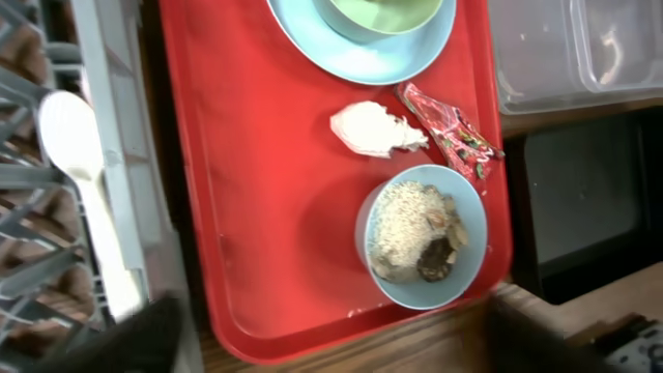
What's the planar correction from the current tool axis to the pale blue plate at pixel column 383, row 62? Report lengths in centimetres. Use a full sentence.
The alignment correction needed for the pale blue plate at pixel column 383, row 62 in gripper coordinates is 4.6 centimetres to the right and 4.0 centimetres up.
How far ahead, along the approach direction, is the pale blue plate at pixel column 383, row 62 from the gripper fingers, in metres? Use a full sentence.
Only counting the approach direction, the pale blue plate at pixel column 383, row 62 is forward of the fingertip plane by 0.256 metres.
